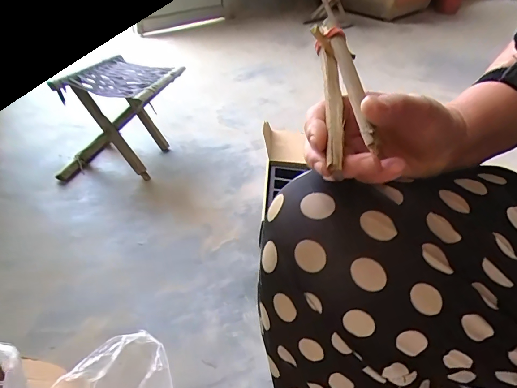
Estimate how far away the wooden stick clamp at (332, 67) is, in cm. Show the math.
Opposite edges: (324, 21), (342, 170)
Actual span ~ 11.0 cm
Span in the image = sqrt((342 - 324)**2 + (170 - 21)**2) = 150 px
Focal length ~ 350 px
Depth = focal length * actual span / span in the image = 350 * 11.0 / 150 = 25.7 cm
